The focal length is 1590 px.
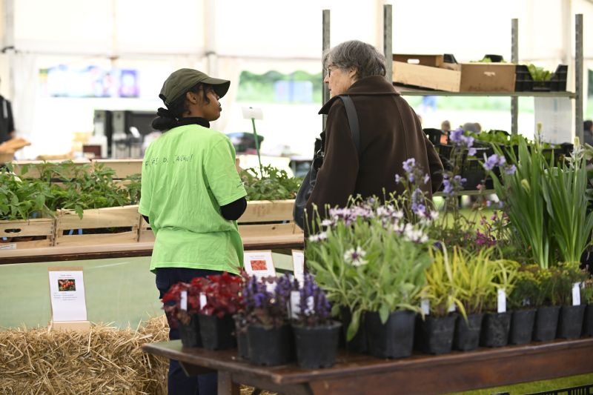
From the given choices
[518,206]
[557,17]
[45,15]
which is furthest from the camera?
[557,17]

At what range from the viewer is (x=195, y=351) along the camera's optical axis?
12.7ft

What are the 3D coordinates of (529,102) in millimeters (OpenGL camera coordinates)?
(5759, 2344, -39256)

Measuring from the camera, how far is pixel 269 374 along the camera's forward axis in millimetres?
3360

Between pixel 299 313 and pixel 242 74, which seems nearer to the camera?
pixel 299 313

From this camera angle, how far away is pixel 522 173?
4531 millimetres

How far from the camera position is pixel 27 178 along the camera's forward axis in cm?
808

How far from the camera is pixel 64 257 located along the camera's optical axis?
6834 mm

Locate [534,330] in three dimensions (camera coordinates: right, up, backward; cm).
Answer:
(60, -34, -403)

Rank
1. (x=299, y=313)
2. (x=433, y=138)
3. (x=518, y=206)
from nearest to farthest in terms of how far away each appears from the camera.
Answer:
(x=299, y=313)
(x=518, y=206)
(x=433, y=138)

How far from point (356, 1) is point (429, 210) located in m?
16.3

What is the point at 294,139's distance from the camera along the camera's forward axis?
3468cm

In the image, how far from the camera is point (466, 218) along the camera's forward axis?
4.46 m

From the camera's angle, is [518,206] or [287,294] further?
[518,206]

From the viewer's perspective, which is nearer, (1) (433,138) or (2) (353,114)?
(2) (353,114)

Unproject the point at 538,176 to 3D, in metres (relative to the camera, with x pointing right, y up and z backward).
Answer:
(0.69, 0.06, -4.52)

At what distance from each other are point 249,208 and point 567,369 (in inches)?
155

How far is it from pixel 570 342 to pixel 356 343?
2.21 ft

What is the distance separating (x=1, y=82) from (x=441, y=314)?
1511cm

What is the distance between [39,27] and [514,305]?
1478 cm

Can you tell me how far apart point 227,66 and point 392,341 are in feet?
51.1

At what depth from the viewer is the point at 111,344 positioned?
272 inches

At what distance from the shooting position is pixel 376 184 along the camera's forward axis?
5.13 meters
